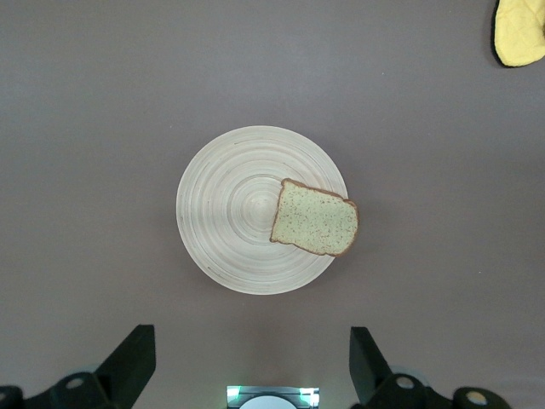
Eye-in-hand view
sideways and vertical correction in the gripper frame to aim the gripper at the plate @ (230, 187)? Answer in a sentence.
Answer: Aligning the claw with the plate @ (230, 187) in the tool frame takes 2.7 inches left and 2.5 inches up.
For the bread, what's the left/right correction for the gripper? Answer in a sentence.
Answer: The left/right gap between the gripper fingers and the bread measures 3.2 inches right.
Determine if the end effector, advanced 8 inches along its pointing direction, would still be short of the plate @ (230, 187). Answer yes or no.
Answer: Yes.
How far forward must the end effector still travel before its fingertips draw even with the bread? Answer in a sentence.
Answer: Looking down the gripper's axis, the fingertips are behind the bread by 15.6 inches.
